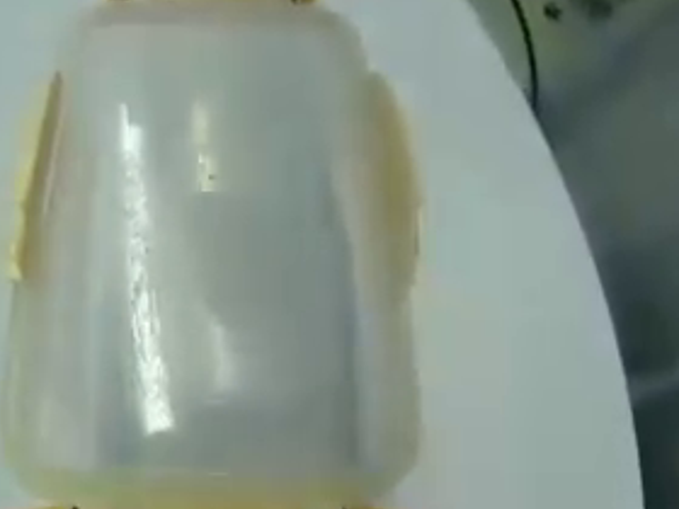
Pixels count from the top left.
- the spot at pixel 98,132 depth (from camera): 17.2 centimetres.
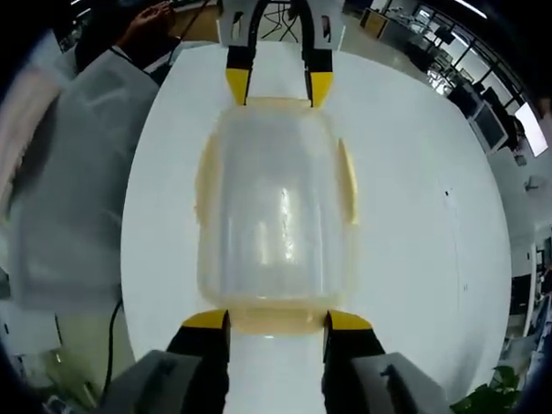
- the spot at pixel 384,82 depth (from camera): 39.6 centimetres.
